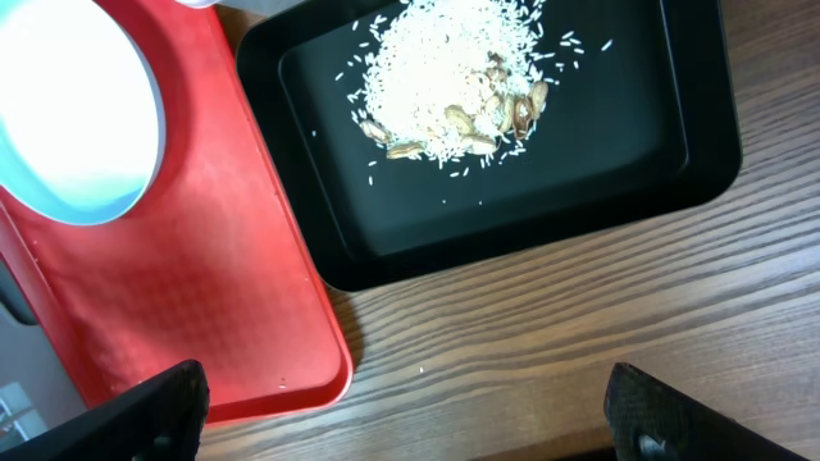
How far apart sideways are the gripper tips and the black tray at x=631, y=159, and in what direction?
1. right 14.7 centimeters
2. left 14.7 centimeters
1
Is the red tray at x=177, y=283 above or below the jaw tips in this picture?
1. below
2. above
2
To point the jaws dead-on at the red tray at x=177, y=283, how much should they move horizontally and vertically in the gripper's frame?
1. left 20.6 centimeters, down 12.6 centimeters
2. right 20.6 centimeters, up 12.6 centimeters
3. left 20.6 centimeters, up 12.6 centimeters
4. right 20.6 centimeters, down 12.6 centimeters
1
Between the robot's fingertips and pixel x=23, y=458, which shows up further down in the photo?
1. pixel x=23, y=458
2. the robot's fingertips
1
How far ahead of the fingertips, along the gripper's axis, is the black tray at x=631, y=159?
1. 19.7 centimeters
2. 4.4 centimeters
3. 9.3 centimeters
1
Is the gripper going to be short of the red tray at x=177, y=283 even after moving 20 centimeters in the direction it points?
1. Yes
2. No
1
